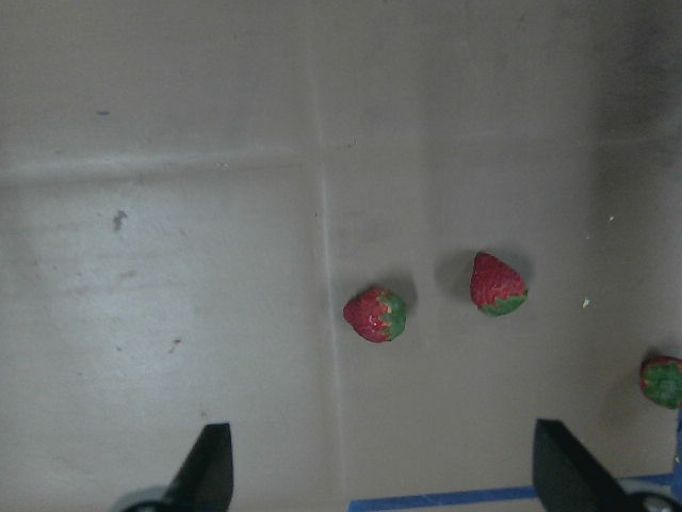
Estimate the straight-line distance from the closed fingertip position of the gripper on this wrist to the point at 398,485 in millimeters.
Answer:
203

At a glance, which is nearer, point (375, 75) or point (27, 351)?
point (375, 75)

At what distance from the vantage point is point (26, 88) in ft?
0.901

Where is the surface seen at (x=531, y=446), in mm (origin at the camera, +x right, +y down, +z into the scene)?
(126, 128, 333)

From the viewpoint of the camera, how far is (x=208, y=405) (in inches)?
12.56

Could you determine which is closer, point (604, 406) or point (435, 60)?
point (435, 60)

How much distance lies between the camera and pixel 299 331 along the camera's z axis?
311 millimetres

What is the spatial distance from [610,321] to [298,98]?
0.237m

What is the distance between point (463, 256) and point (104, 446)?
261mm

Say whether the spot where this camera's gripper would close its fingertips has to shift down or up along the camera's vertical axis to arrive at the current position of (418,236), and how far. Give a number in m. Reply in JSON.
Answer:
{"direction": "up", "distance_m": 0.070}

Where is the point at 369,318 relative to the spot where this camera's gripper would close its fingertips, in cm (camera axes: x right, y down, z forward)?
(0.3, -2.2, 12.3)

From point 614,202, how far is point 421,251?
120 millimetres

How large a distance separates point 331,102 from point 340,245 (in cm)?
8.3

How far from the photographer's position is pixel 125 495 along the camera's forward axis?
1.087 ft

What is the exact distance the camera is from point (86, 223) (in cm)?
29.2

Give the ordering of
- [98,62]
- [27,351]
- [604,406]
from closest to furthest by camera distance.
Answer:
[98,62] → [27,351] → [604,406]

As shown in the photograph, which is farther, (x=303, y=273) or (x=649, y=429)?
(x=649, y=429)

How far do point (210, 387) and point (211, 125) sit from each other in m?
0.162

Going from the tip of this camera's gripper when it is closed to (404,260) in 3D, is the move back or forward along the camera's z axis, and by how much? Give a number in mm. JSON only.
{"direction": "forward", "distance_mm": 143}

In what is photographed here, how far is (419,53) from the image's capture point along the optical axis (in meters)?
0.277

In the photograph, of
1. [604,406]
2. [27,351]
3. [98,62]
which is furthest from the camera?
[604,406]

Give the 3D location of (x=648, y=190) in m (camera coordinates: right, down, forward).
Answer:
(0.184, -0.039, 0.297)

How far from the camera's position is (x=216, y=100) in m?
0.279

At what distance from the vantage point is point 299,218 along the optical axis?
0.968 ft

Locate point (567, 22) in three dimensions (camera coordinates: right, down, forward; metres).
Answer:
(0.125, -0.130, 0.276)

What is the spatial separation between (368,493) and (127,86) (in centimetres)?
29.6

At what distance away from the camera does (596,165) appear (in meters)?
0.293
